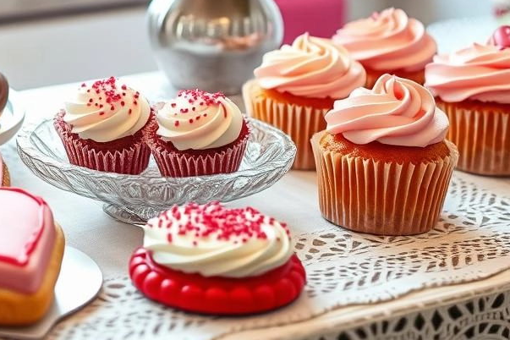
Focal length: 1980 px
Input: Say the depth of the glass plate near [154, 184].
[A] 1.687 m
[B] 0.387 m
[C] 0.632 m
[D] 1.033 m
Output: [D]
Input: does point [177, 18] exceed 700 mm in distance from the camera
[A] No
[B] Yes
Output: [B]
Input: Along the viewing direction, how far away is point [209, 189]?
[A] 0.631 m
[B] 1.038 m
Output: [B]
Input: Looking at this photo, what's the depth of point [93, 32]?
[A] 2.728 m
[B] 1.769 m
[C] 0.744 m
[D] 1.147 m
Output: [B]
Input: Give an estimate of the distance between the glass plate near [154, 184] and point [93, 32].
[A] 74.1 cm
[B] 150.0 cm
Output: [A]
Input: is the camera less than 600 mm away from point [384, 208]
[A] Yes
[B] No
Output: [B]
